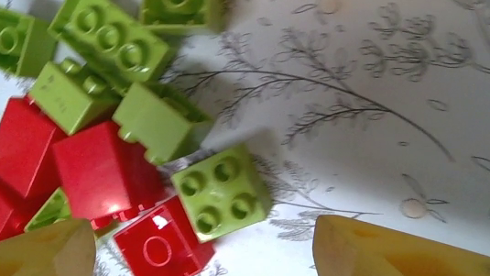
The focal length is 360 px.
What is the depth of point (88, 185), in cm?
15.5
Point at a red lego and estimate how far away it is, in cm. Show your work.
Location: (108, 180)
Opposite edges: (89, 128), (125, 219)
Span in the image = √((125 − 89)² + (219 − 128)²) = 98 px
True span ≈ 4.1 cm
Distance from the camera = focal length × true span / span in the image = 360 × 4.1 / 98 = 15.1 cm
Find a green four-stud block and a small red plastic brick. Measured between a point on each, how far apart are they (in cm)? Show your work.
Green four-stud block: pixel (222, 191), depth ≈ 14.6 cm
Small red plastic brick: pixel (163, 252), depth ≈ 15.4 cm
Gap across the image ≈ 3.8 cm
Depth gap = 15.4 − 14.6 = 0.8 cm
Distance = √(gap across the image² + depth gap²) = √(3.8² + 0.8²) = 3.9 cm
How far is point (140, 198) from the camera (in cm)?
15.6
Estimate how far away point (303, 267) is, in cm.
15.4
